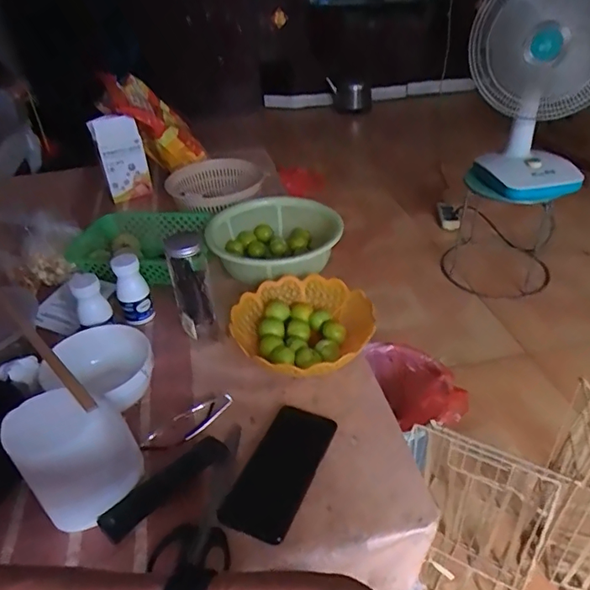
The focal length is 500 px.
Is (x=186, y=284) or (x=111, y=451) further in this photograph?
(x=186, y=284)

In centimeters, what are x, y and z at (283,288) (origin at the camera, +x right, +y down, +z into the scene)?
(-1.8, -1.0, 77.5)

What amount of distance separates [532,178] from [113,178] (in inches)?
41.97

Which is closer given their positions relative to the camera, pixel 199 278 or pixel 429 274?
pixel 199 278

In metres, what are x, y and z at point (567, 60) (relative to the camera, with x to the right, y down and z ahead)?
(0.648, -0.558, 1.178)

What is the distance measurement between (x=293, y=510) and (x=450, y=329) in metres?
1.01

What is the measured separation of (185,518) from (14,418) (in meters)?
0.20

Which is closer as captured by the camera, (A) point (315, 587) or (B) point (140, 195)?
(A) point (315, 587)

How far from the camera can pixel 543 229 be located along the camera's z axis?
160.2 cm

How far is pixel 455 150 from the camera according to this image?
2.18 meters

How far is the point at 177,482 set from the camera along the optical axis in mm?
538

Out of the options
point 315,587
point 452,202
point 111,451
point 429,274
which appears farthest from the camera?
point 452,202

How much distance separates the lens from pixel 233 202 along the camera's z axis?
3.248 ft

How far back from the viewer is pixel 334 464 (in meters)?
0.57

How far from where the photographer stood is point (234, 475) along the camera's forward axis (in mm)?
552

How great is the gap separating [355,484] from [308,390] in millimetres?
147

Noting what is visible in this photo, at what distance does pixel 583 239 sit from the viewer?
5.493 ft

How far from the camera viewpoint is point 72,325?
31.15 inches

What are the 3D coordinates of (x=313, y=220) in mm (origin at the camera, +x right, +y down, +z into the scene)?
(35, -145, 964)

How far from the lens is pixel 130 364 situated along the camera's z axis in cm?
68.8

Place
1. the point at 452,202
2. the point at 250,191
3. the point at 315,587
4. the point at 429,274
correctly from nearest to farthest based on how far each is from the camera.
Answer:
the point at 315,587, the point at 250,191, the point at 429,274, the point at 452,202

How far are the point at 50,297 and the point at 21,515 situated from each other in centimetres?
38.0

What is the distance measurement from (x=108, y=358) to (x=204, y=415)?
0.547ft
